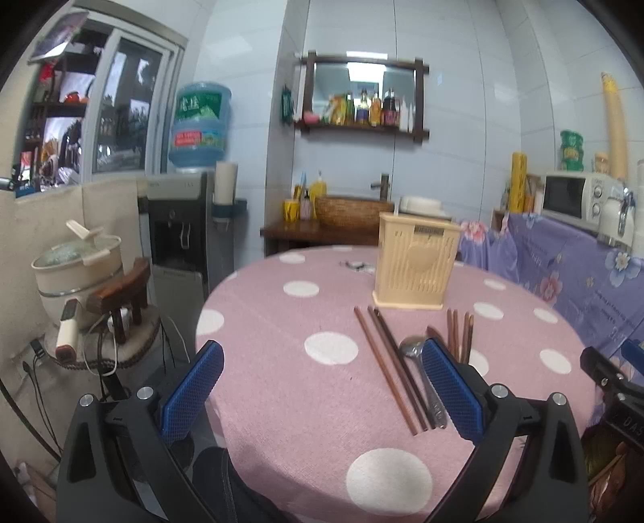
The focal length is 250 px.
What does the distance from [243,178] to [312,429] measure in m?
1.105

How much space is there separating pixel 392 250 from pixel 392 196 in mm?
1093

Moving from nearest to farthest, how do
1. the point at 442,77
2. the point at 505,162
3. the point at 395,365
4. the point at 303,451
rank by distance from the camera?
the point at 303,451, the point at 395,365, the point at 442,77, the point at 505,162

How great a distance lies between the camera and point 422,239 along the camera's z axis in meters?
0.378

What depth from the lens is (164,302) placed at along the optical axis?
1005mm

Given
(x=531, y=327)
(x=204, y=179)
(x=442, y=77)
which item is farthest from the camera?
(x=442, y=77)

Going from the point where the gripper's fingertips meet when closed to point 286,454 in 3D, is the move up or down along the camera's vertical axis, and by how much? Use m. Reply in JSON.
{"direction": "down", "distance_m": 0.116}

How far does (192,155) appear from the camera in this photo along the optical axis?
2.760ft

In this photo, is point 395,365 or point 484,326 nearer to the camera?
point 395,365

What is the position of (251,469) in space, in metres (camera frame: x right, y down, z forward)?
(-0.058, 0.163, 0.147)

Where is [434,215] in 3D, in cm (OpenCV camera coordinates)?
(44.4, -21.5, 89.5)

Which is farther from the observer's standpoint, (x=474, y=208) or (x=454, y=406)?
(x=474, y=208)

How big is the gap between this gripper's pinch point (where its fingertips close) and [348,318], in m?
0.261

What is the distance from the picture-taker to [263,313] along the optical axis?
1.247 feet

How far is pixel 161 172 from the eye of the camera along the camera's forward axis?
0.955m

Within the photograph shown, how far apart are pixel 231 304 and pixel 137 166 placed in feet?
3.212

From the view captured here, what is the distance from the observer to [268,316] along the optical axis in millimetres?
373

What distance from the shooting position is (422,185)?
1.313 m

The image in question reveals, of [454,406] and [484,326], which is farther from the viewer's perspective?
[484,326]

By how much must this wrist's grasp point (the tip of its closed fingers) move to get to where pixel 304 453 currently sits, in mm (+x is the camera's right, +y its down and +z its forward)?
(-15, 116, 31)

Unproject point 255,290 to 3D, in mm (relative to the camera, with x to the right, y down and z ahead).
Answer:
(-129, 39, 460)

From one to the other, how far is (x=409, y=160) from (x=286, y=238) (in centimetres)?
86.2

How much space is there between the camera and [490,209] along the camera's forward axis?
1.271 m

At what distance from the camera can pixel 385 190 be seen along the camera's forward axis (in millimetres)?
1285

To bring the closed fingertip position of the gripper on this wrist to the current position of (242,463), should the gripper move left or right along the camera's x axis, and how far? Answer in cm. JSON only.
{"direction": "left", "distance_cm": 6.6}

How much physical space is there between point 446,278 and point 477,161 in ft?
4.184

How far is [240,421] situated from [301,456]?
0.065m
